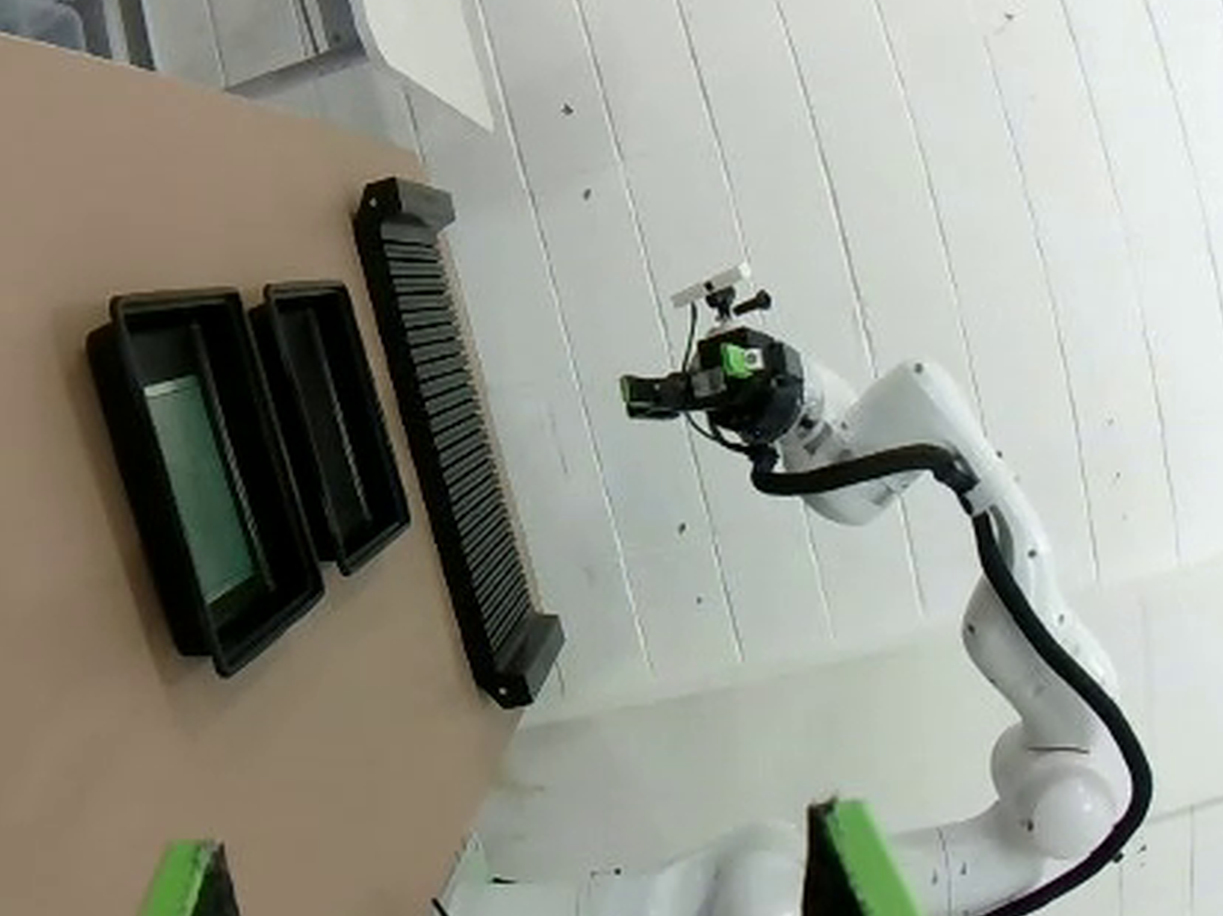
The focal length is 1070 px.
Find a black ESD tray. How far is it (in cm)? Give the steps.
Pixel: (172, 356)
Endpoints: (154, 293), (257, 650)
Apparent size = √((257 − 154)² + (650 − 293)²) = 372 px
Real size ≈ 19.0 cm
Depth = focal length × real size ÷ apparent size = 1070 × 19.0 ÷ 372 = 54.7 cm
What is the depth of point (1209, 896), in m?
2.09
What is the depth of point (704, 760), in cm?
210.7
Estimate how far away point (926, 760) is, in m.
2.01
